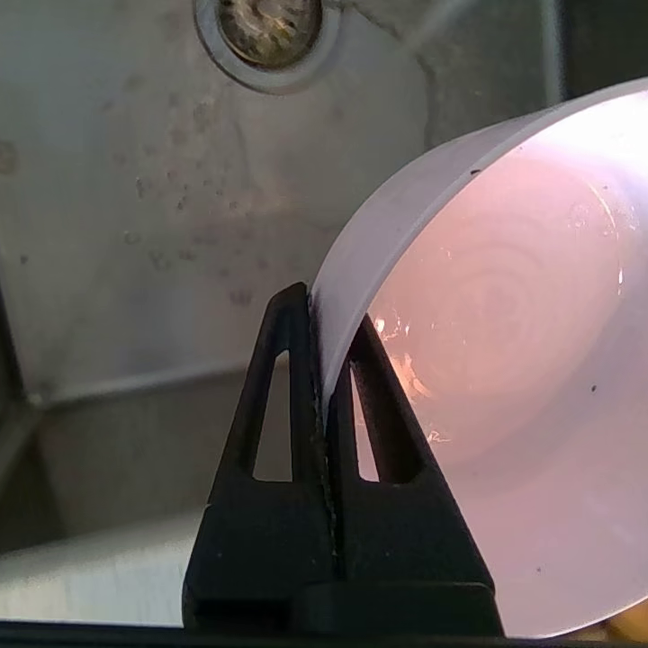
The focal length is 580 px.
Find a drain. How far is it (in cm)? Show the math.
Position in the image: (269, 28)
Edges: (221, 35), (317, 35)
Size in the image = 317 - 221 = 96 px
Actual size ~ 7.5 cm
Depth = focal length * actual size / size in the image = 580 * 7.5 / 96 = 45.3 cm
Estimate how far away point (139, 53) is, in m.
0.43
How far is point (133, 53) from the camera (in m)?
0.43
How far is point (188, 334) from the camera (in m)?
0.47
